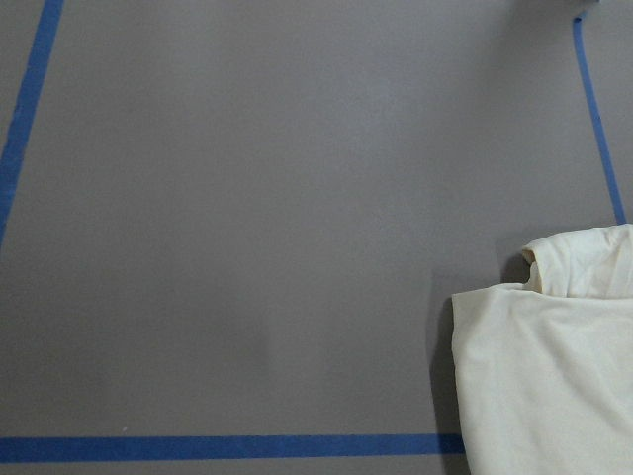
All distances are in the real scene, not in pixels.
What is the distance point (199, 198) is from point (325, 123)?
0.314 feet

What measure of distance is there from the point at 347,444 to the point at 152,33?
25.7 cm

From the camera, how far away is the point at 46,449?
0.635 ft

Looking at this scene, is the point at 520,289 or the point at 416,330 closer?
the point at 416,330

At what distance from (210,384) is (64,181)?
125mm

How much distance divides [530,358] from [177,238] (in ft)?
0.70

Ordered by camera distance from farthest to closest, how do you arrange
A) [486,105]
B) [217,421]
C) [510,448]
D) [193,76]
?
[486,105], [193,76], [510,448], [217,421]

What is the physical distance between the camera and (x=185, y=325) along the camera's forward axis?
0.23 metres

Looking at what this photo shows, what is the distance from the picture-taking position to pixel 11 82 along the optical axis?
239 mm

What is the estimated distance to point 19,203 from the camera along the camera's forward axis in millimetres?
222

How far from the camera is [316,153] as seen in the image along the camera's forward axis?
28.2cm

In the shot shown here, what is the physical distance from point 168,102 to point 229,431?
181 millimetres

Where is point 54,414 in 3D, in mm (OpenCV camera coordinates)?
(-114, 75, 199)

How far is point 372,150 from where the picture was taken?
0.967ft

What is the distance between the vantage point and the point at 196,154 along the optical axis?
25.8 centimetres

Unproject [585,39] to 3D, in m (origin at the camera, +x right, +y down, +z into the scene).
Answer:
(0.236, -0.177, 0.403)

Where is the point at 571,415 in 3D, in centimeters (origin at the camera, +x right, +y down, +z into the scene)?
(14.9, 10.2, 26.8)

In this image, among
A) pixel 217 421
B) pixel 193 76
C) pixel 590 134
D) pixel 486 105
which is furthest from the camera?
pixel 590 134

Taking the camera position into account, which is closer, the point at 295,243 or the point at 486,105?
the point at 295,243

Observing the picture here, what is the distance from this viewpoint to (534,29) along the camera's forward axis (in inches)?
15.18

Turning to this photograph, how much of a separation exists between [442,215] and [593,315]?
0.12 m

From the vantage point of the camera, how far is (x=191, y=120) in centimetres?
26.3

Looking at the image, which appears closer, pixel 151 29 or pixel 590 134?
pixel 151 29
